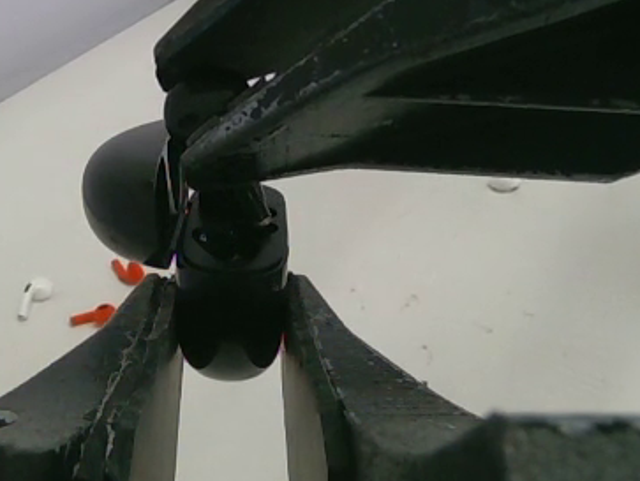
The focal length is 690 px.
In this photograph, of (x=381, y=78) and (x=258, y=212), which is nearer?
(x=381, y=78)

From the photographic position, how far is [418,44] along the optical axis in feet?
0.29

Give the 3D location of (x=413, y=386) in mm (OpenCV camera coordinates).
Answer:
(12, 18, 91)

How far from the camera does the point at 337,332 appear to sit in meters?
0.11

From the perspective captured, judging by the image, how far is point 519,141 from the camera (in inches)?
4.88

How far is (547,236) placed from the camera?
509 mm

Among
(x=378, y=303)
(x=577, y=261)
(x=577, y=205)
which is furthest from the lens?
(x=577, y=205)

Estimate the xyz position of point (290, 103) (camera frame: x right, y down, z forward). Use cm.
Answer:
(-0.4, -2.0, 9.9)

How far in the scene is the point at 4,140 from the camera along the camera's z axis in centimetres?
60.9

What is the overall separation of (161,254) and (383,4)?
0.191 ft

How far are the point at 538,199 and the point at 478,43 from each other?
1.563 feet

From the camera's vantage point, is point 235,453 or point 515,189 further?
point 515,189

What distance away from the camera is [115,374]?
0.292ft

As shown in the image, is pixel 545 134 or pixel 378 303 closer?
pixel 545 134

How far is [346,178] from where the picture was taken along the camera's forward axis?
56.1cm

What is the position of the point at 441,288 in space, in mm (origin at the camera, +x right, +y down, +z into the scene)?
(78, 31, 468)

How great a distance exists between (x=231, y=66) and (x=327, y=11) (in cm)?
1.9

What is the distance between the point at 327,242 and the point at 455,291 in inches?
3.77

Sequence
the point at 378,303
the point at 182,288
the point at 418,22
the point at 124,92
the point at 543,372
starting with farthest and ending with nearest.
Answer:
the point at 124,92 > the point at 378,303 > the point at 543,372 > the point at 182,288 > the point at 418,22

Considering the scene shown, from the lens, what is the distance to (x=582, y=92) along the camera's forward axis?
106 mm

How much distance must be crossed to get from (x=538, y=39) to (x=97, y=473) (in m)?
0.08

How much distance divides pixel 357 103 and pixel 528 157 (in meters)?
0.04

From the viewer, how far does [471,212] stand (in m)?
0.53
